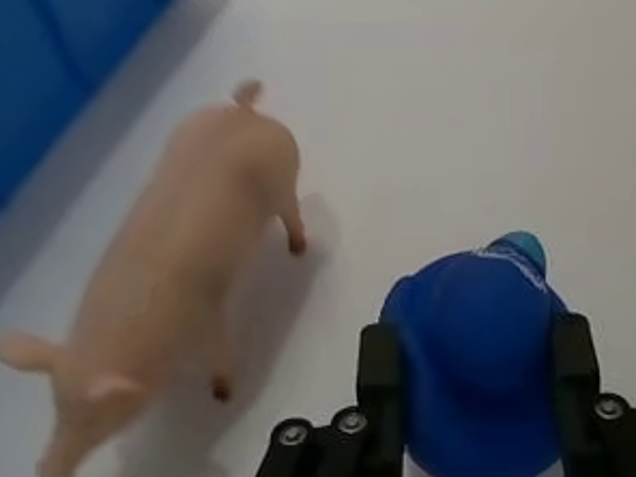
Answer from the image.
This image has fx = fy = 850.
Question: 10 centimetres — is point column 142, row 228 closer than that to the camera? Answer yes or no.
Answer: no

Question: Camera distance of point column 405, row 82, in cm? Leave out the unit.
Answer: 27.1

Question: Let me know the depth of point column 600, row 304. Report lengths in cm. Leave out the unit.
Answer: 21.7

Question: Report the depth value at point column 377, row 215. Report lengths in cm. Leave out the unit.
Answer: 24.3

